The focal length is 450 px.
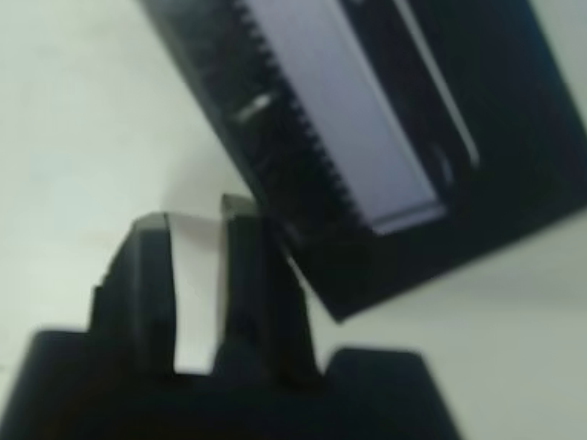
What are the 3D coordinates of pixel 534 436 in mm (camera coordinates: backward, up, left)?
(-138, -61, -66)

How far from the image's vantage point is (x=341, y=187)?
10.8 centimetres

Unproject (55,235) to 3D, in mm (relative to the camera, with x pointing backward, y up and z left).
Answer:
(-119, -4, 67)

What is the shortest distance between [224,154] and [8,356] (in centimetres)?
9.6

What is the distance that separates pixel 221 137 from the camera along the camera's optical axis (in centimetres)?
10.6

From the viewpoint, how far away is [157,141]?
0.114 meters

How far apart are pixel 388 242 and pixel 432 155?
0.83 inches

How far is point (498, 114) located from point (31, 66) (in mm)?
108

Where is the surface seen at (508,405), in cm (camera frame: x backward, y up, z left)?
(-13.5, -5.1, -5.8)

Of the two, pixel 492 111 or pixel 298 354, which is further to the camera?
pixel 492 111

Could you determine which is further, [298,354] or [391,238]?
[391,238]

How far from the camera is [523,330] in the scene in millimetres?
128

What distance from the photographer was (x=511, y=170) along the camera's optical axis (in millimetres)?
109

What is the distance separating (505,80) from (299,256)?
0.055m

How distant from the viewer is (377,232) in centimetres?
11.1

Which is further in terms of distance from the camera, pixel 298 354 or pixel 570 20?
pixel 570 20

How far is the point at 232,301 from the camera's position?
8.0 cm

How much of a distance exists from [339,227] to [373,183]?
1.2 cm

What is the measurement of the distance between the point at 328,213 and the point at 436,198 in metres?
0.023

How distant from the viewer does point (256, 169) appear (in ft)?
0.349

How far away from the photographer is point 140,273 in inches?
3.28
